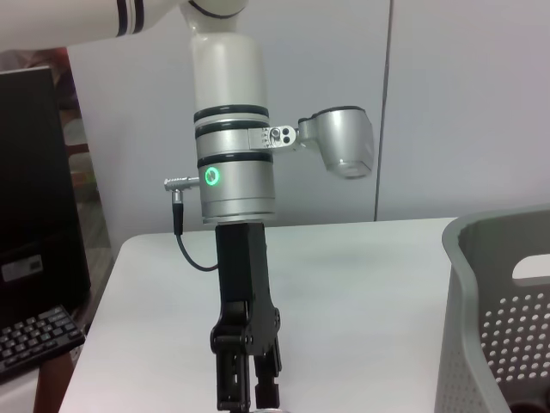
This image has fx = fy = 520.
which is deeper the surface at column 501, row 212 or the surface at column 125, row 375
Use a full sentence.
Of the surface at column 501, row 212 and the surface at column 125, row 375, the one farther from the camera is the surface at column 125, row 375.

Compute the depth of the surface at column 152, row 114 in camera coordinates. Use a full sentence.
The estimated depth of the surface at column 152, row 114 from the camera is 69.4 centimeters.

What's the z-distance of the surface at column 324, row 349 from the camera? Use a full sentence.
In this image, the depth of the surface at column 324, row 349 is roughly 51.4 centimeters.

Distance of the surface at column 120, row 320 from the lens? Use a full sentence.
From the viewpoint of this photo, the surface at column 120, row 320 is 57.0 centimeters away.

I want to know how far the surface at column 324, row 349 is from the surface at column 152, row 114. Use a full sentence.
The distance separating the surface at column 324, row 349 and the surface at column 152, row 114 is roughly 38.4 centimeters.

